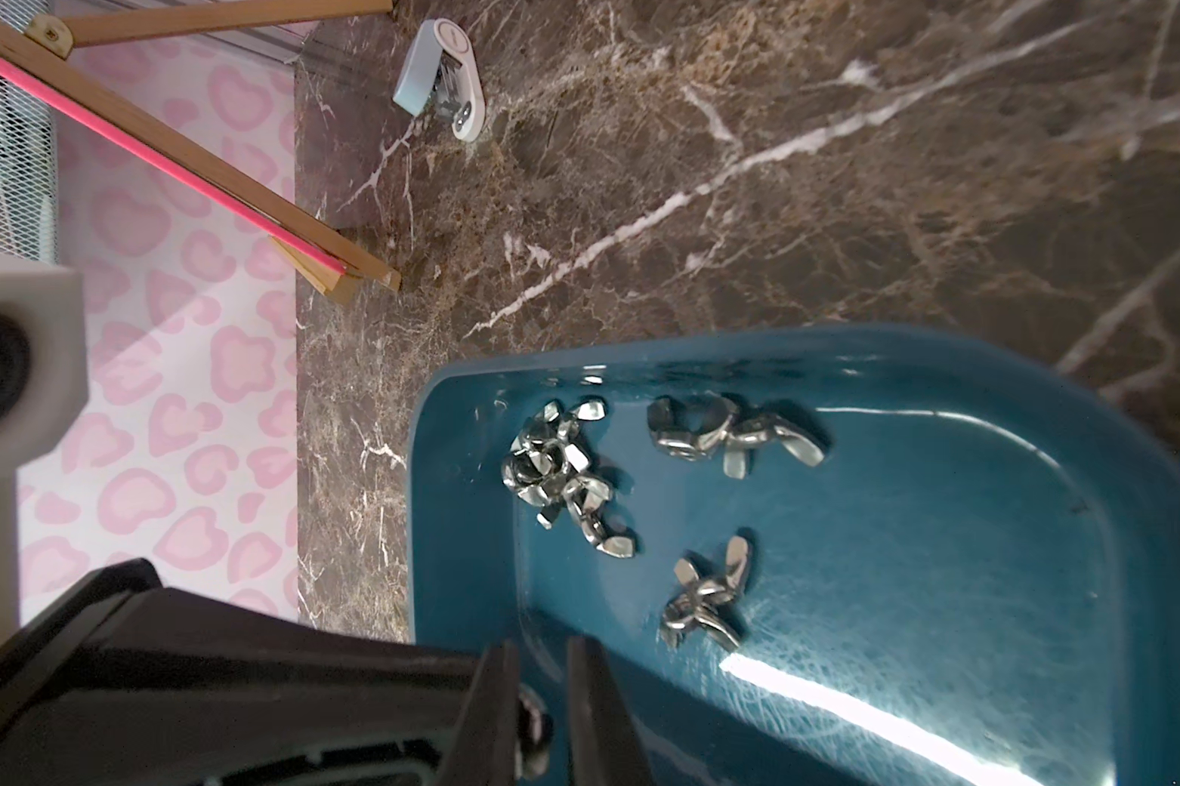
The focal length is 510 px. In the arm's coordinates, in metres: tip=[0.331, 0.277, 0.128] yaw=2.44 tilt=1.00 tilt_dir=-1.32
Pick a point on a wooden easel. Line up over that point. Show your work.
Wooden easel: pixel (36, 50)
Going straight down, the gripper lands at: (809, 563)
Gap right in the picture ~ -0.269 m
Gap up in the picture ~ 0.210 m
Picture right, in the arm's axes = (cos(yaw), sin(yaw)) = (cos(2.44), sin(2.44)) = (-0.764, 0.645)
Picture up, in the arm's axes = (-sin(yaw), cos(yaw)) = (-0.645, -0.764)
Move = gap right * picture right + gap up * picture up = -0.269 * (-0.764, 0.645) + 0.210 * (-0.645, -0.764) = (0.070, -0.334) m
New position = tip + move = (0.331, 0.277) + (0.070, -0.334) = (0.401, -0.057) m
Length of the move = sqrt(0.070**2 + (-0.334)**2) = 0.341 m
Lined up before moving (within 0.02 m)? 0.341 >= 0.02, so no
